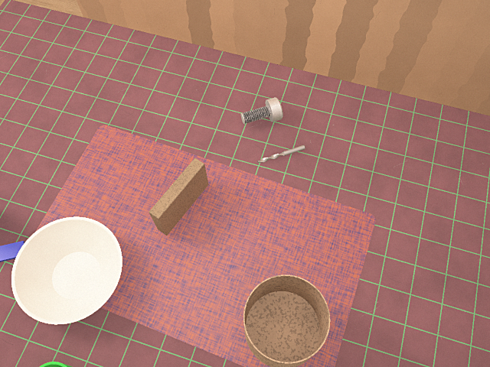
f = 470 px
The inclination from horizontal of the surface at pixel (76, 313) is 48 degrees.
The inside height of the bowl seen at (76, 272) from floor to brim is 38 mm.
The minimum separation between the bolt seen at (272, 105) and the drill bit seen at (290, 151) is 55 mm.
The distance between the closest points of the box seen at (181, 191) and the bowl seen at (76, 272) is 57 mm.
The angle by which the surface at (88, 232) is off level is 46 degrees.
